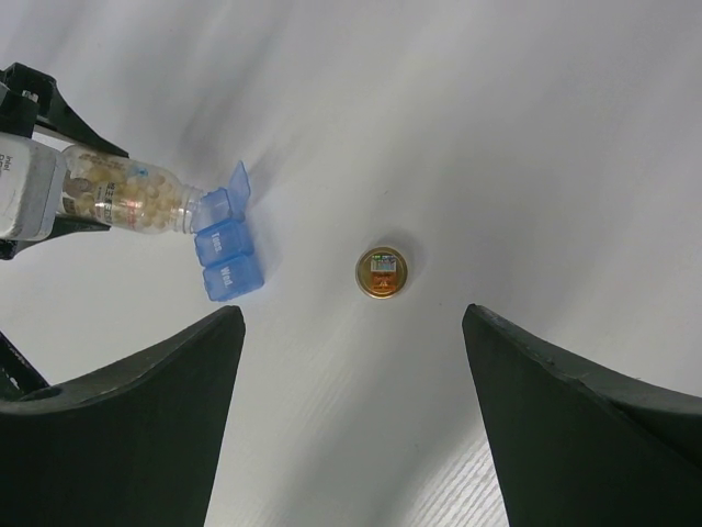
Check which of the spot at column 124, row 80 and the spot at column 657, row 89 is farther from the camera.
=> the spot at column 124, row 80
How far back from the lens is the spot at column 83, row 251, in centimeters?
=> roughly 40.0 centimeters
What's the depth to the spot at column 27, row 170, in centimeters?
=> roughly 17.3 centimeters
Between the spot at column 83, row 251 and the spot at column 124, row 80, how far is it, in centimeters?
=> roughly 16.8 centimeters
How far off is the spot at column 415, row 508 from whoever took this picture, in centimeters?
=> roughly 29.2 centimeters
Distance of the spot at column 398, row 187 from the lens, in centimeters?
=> roughly 31.8 centimeters
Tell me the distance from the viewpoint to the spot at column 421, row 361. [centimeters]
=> roughly 30.1 centimeters
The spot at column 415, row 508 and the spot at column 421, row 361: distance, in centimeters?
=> roughly 10.0 centimeters
